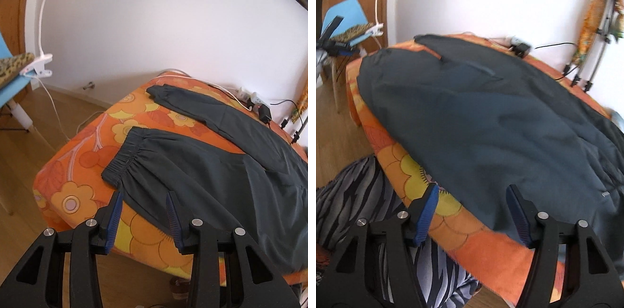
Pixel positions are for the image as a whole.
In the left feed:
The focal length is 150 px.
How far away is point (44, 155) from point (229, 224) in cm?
75.0

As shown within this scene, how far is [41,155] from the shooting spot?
1.830ft

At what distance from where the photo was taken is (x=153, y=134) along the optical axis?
0.238 meters

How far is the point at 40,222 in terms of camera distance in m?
0.375

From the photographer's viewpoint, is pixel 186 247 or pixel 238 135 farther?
pixel 238 135

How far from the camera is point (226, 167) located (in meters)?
0.224

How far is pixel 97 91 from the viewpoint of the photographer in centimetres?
81.0

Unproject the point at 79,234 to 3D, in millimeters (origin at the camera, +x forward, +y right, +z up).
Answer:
(61, -38, -43)

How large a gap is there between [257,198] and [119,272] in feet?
1.453

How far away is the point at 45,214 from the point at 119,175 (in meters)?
0.209

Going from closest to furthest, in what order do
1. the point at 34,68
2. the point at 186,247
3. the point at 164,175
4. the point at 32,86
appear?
1. the point at 186,247
2. the point at 164,175
3. the point at 34,68
4. the point at 32,86

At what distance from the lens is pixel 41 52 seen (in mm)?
239

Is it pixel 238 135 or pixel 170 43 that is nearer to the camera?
pixel 238 135

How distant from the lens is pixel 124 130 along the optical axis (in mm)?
254

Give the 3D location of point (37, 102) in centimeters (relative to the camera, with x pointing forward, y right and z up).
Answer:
(82.3, -90.6, 41.4)

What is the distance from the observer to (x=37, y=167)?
0.511 m

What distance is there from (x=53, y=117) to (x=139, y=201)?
89.5 cm
